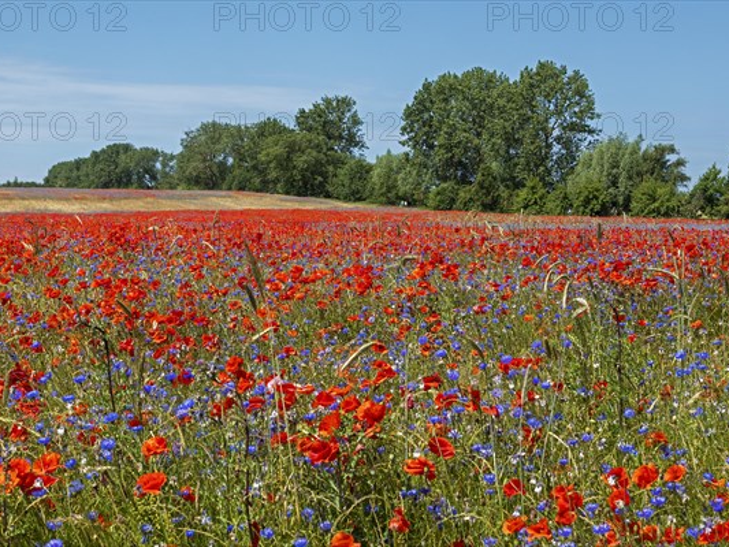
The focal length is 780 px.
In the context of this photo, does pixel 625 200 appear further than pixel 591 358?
Yes

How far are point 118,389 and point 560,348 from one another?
2.29m

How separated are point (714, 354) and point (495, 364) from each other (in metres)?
1.22

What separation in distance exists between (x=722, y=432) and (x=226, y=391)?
241 cm

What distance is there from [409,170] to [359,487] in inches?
2416

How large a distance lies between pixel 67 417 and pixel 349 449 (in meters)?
1.46

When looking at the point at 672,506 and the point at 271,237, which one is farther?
the point at 271,237

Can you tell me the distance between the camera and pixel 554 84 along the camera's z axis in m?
59.8

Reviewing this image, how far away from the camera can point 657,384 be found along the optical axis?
4.42 metres

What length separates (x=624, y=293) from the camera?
600cm

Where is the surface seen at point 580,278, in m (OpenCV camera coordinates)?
(1.94, 0.04, 7.08)

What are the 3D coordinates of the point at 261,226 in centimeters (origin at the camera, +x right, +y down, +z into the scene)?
(-202, -93, 1534)

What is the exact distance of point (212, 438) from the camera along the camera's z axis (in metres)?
3.52

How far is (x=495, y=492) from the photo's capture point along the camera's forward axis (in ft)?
9.51

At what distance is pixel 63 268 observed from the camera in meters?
8.94

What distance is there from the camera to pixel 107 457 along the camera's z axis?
9.19 feet

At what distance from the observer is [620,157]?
5717cm

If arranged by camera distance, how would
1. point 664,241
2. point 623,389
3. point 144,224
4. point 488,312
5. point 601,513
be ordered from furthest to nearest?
point 144,224 → point 664,241 → point 488,312 → point 623,389 → point 601,513

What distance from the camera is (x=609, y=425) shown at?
13.0ft

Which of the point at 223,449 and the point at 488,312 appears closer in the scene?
the point at 223,449

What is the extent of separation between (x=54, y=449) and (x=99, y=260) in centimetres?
669

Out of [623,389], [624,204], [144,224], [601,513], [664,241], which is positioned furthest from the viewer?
[624,204]

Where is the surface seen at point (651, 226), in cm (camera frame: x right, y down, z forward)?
(568, -93, 1563)
